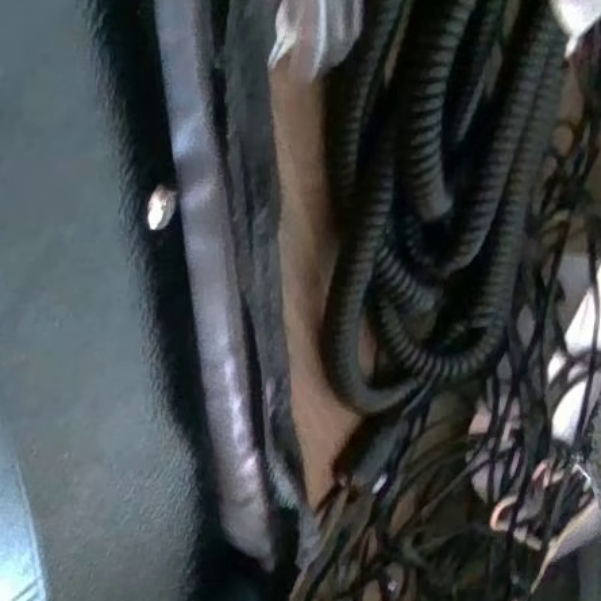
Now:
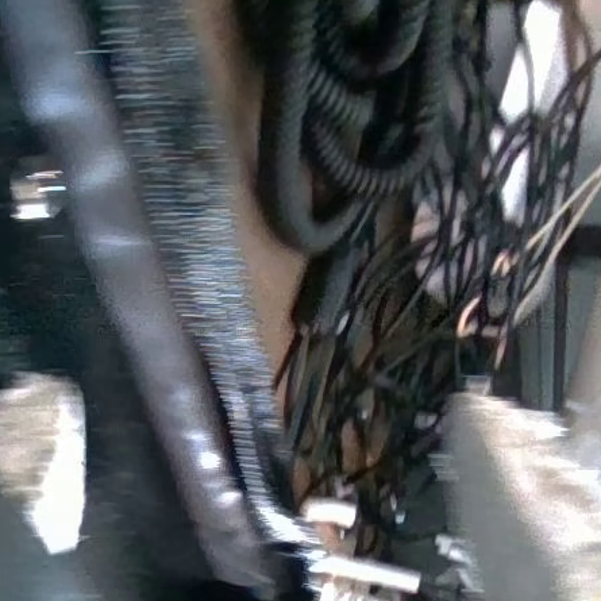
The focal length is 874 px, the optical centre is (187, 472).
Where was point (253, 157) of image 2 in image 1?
[320, 311]
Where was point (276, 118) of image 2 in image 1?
[346, 277]
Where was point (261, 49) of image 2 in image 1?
[341, 227]
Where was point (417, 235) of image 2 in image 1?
[472, 431]
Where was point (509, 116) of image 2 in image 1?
[573, 347]
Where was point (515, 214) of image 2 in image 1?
[565, 434]
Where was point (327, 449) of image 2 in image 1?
out of view
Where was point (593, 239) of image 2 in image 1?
out of view
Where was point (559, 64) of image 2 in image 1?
out of view
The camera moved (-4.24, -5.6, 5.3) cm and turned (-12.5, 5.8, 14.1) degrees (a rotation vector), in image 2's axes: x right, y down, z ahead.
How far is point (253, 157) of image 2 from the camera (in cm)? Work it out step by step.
Same point in image 1: (320, 311)
Lens distortion: small
Without the rotation = (320, 311) rotated by (12.5, -5.8, -14.1) degrees = (167, 87)
Disparity in x = 167 − 253 = -86 px
Pixels from centre = 167 − 187 = -20 px
Depth = (focal length × move right − pixels from centre × move ahead) / disparity = (874 × (-4.24) − (-20) × 5.3) / (-86) = (-3705.76 − (-106)) / (-86) = -3599.76 / (-86) = 41.9 cm
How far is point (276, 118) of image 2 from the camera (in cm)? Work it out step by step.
Same point in image 1: (346, 277)
Lens distortion: small
Without the rotation = (346, 277) rotated by (12.5, -5.8, -14.1) degrees = (185, 43)
Disparity in x = 185 − 276 = -91 px
Pixels from centre = 185 − 187 = -2 px
Depth = (focal length × move right − pixels from centre × move ahead) / disparity = (874 × (-4.24) − (-2) × 5.3) / (-91) = (-3705.76 − (-10.6)) / (-91) = -3695.16 / (-91) = 40.6 cm
